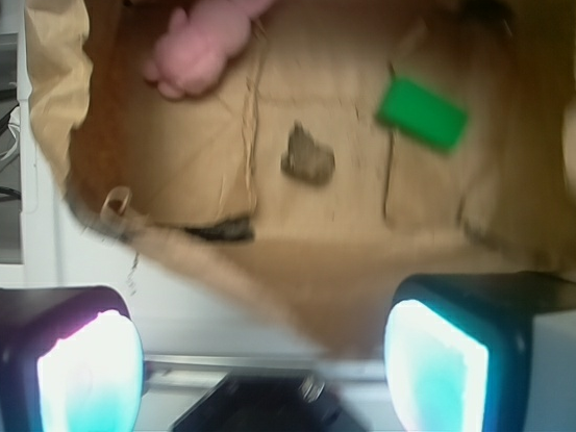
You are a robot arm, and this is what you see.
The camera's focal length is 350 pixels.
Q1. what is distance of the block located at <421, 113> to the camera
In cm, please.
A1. About 25.9 centimetres.

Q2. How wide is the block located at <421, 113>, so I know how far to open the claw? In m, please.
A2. About 0.039 metres.

